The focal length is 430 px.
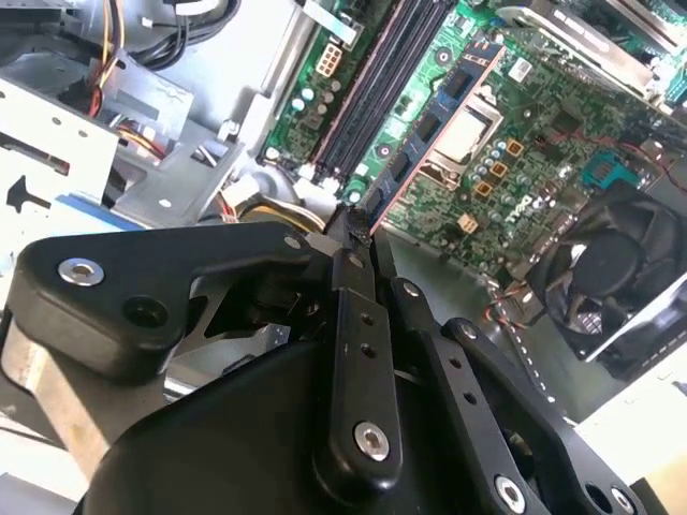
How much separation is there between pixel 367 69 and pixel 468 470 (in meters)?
0.271

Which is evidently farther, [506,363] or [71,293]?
[506,363]

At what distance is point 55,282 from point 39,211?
15.5 cm

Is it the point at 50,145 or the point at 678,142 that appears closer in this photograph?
the point at 50,145

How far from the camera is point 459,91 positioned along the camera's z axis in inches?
5.52

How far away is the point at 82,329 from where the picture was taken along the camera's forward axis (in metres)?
0.063

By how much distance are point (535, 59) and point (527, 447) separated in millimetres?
282

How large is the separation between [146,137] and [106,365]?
0.298 m

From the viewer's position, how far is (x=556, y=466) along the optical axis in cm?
8.2

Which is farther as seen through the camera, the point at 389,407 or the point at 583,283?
the point at 583,283

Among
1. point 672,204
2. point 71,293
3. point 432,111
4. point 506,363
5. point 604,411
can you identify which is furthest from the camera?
point 672,204

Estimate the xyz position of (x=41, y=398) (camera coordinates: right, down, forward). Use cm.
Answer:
(-4.8, 2.3, 6.7)

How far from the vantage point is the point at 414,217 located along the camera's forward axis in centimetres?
34.9

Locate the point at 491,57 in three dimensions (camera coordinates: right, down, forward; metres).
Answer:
(0.048, -0.064, 0.135)

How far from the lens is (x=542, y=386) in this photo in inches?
11.08

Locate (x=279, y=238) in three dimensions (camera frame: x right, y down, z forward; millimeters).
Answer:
(-16, -5, 111)

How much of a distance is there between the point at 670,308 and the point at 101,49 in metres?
0.361

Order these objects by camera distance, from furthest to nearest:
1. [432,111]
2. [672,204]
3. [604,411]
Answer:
[672,204] > [604,411] > [432,111]

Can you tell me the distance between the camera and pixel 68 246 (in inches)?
2.85

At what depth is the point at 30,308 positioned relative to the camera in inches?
2.52

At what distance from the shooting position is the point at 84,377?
0.212 ft

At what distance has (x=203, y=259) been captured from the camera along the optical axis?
0.088 meters

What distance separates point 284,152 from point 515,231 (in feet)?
0.659
